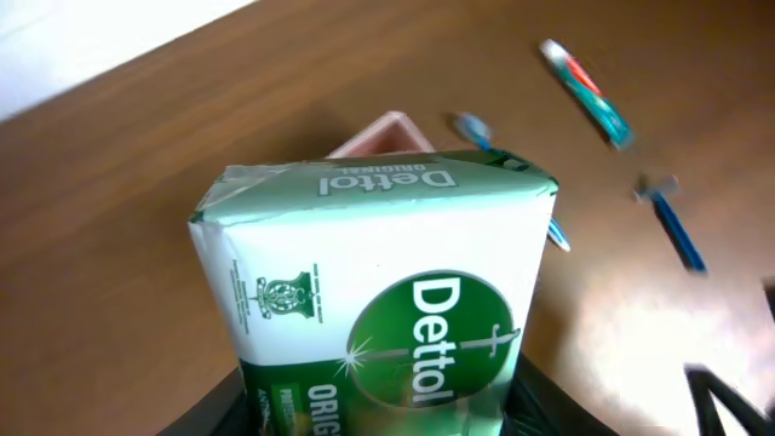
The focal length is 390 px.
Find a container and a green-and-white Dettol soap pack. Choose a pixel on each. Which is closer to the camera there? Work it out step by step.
Container: at (388, 126), depth ≈ 36.8 cm
Green-and-white Dettol soap pack: at (377, 291), depth ≈ 6.1 cm
Depths: 6.1 < 36.8
Closer to the camera: green-and-white Dettol soap pack
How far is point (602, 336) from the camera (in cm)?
43.3
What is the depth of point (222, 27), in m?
0.467
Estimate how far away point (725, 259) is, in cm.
45.8
